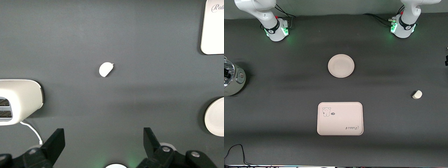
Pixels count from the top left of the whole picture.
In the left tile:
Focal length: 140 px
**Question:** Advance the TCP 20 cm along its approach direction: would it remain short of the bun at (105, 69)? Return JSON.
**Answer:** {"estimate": true}

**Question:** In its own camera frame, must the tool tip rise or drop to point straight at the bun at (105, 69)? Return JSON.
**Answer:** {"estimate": "up"}

